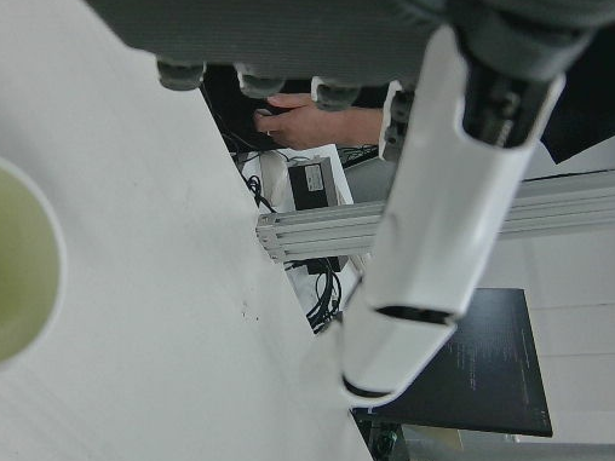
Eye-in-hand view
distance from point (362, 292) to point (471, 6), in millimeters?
63 millimeters.
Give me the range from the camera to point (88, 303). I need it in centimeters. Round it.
41 centimeters.
